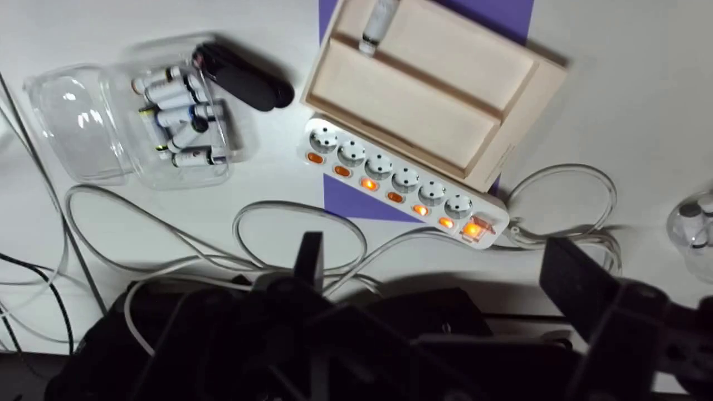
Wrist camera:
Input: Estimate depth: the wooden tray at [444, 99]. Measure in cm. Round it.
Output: 54 cm
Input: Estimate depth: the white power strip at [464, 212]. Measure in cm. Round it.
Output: 59 cm
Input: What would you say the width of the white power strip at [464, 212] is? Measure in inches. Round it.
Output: 3 in
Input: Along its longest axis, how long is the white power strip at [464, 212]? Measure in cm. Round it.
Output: 31 cm
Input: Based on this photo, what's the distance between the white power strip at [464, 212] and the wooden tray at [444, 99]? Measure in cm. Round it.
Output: 16 cm
